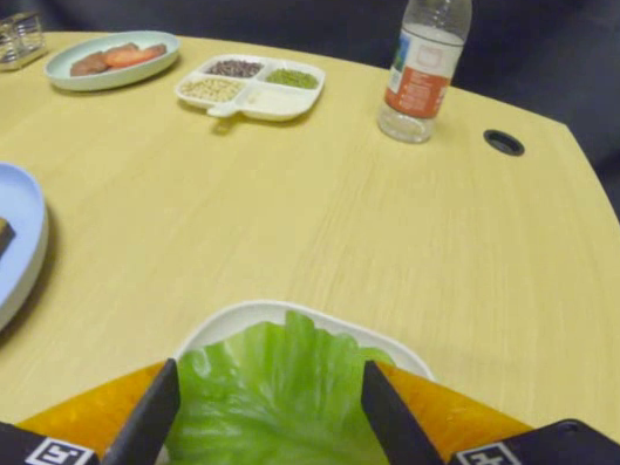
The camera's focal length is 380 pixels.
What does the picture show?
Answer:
A gripper is over a white dish of green lettuce on a wooden table, with other plates, a divided tray and a plastic bottle around it.
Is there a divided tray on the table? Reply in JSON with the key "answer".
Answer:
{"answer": "yes"}
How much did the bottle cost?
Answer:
I can't tell the bottle's price from the photo.
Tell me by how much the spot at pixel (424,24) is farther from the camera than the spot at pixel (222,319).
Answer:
0.079 m farther.
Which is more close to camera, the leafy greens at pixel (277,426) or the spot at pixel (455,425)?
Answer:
Pretty sure it's the spot at pixel (455,425).
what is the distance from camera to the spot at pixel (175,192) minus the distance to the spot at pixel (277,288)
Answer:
Around 0.058 m deeper.
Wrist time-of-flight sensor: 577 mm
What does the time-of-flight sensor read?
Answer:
The time-of-flight sensor reads 577 mm.
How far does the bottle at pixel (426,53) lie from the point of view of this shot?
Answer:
0.302 m.
